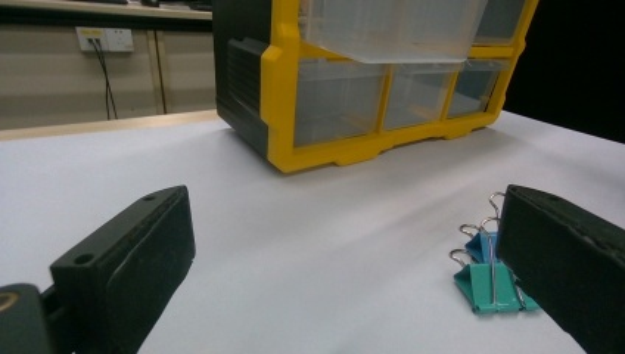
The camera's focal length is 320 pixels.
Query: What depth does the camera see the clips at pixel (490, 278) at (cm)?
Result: 19.7
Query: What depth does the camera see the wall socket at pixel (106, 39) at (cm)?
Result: 107.2
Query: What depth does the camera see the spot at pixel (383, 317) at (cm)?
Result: 17.9
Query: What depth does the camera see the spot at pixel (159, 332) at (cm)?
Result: 15.8
